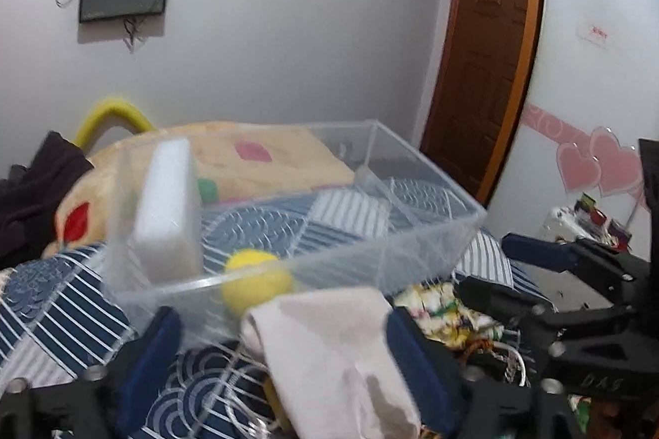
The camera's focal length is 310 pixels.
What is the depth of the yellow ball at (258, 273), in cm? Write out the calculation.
Real size ≈ 3.2 cm
Edges: (221, 292), (279, 264)
Apparent size = √((279 - 221)² + (292 - 264)²) = 64 px
Distance from the camera = focal length · real size / apparent size = 310 · 3.2 / 64 = 15.5 cm
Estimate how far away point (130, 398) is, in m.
0.063
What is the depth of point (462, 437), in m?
0.047
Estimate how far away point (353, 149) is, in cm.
31.5
